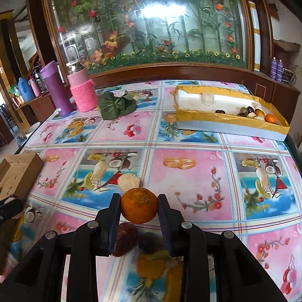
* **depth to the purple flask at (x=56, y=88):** 39 cm.
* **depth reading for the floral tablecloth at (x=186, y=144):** 26 cm.
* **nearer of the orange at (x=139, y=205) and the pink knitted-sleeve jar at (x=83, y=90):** The orange.
